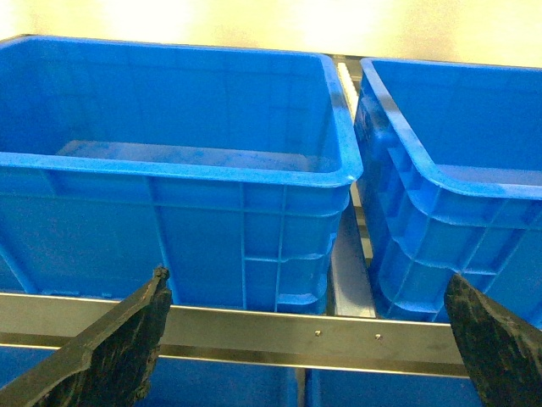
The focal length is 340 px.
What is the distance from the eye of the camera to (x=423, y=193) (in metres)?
0.243

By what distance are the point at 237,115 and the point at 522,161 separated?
458 mm

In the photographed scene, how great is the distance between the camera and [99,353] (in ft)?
0.229

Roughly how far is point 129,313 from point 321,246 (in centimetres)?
19.3

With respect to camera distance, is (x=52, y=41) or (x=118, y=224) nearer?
(x=118, y=224)

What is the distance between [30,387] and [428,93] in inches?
20.95

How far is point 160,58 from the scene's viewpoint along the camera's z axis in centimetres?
46.8

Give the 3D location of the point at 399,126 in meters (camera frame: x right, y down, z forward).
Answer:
(0.102, -0.071, 0.281)

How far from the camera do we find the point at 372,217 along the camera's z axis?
0.373m

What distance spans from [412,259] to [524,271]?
0.087 m

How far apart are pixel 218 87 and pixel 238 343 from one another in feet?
1.153

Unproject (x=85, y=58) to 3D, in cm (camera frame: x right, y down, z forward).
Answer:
(-27.0, -21.7, 47.4)

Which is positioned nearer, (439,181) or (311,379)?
(439,181)

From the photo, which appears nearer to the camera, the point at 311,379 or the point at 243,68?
the point at 243,68

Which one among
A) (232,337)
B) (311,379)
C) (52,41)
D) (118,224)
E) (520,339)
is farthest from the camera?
(311,379)

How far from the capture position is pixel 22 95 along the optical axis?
0.455m

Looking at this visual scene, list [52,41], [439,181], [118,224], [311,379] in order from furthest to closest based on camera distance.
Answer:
1. [311,379]
2. [52,41]
3. [118,224]
4. [439,181]

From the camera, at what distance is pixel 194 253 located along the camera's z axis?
0.266 meters

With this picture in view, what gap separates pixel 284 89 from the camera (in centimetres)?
48.7

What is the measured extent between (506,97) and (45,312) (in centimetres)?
62.4

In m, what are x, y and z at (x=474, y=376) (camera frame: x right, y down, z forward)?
(0.053, 0.044, 0.089)

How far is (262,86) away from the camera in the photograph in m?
0.486

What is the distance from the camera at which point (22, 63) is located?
1.485 ft
